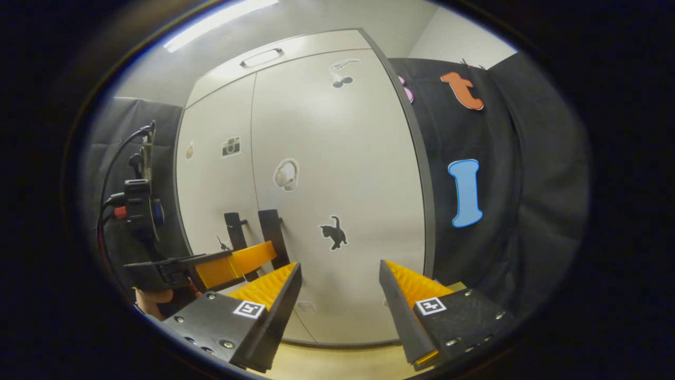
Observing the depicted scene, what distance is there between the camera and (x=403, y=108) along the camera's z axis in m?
0.211

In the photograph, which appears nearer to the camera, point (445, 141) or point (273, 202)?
point (273, 202)

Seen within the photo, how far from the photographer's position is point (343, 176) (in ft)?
0.733

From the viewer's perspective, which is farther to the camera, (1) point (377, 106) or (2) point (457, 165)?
(2) point (457, 165)

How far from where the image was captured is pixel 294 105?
22.8cm

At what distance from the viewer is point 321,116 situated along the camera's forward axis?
0.735 feet

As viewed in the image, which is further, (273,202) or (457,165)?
(457,165)

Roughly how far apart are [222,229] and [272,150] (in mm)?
181

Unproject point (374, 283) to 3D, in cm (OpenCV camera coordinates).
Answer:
(5.4, 15.6, 22.6)

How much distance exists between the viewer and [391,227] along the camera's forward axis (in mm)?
220

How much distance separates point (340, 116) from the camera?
222mm

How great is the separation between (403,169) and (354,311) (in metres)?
0.281

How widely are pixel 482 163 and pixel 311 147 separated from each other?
2.126 feet

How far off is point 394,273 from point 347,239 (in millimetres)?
115

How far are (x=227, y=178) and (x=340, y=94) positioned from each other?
0.239 metres

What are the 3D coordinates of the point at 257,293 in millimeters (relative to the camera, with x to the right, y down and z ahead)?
(-53, 73, 84)

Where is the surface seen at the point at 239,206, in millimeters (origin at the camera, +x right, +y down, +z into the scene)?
(-160, 22, 239)

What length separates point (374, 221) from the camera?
22.2 centimetres

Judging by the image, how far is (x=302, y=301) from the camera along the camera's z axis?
241mm

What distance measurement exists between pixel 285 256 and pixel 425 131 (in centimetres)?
61.5

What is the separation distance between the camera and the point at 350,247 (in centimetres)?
22.6
